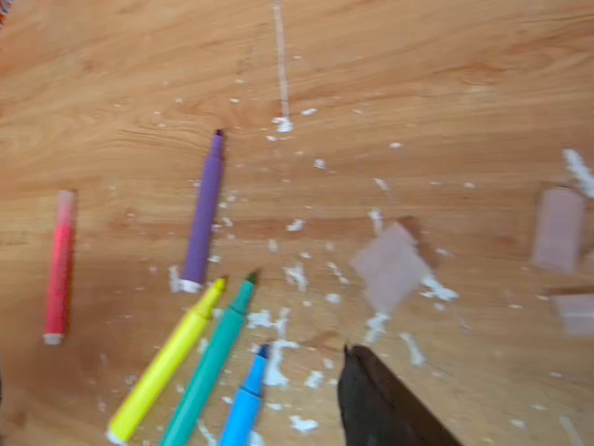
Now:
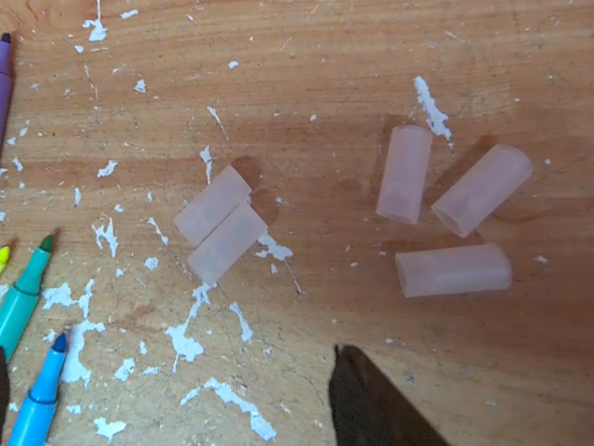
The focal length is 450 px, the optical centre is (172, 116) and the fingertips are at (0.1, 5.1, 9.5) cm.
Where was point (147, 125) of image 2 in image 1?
[326, 193]
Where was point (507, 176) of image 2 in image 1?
out of view
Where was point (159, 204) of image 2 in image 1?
[337, 252]
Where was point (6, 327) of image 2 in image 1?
[221, 340]
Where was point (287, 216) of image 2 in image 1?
[448, 264]
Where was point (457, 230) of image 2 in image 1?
out of view
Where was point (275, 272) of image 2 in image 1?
[440, 309]
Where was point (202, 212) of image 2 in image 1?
[374, 259]
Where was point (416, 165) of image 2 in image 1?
[569, 223]
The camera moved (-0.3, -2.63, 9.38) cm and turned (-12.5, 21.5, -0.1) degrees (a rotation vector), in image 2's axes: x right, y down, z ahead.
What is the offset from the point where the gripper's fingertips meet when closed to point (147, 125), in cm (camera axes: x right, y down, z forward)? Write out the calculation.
Match in image 1: (326, 193)
Lens distortion: small, but non-square pixels can throw off triangulation
Depth ≈ 23.5 cm
Right of the camera = (x - centre x) × depth / focal length = (147 - 172) × 23.5 / 450 = -1.3 cm
Down from the camera = (y - centre y) × depth / focal length = (125 - 116) × 23.5 / 450 = 0.5 cm
Offset = (right, down, depth) - fingertips = (-1.3, 0.5, 23.5) - (0.1, 5.1, 9.5) = (-1.4, -4.6, 14.0) cm
Is that point where the fingertips would close? no
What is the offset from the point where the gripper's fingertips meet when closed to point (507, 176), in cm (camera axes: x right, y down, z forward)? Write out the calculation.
Match in image 1: out of view, so can't triangulate
Depth ≈ 17.3 cm
Right of the camera = (x - centre x) × depth / focal length = (507 - 172) × 17.3 / 450 = 12.9 cm
Down from the camera = (y - centre y) × depth / focal length = (176 - 116) × 17.3 / 450 = 2.3 cm
Offset = (right, down, depth) - fingertips = (12.9, 2.3, 17.3) - (0.1, 5.1, 9.5) = (12.8, -2.8, 7.8) cm
Is that point where the fingertips would close? no
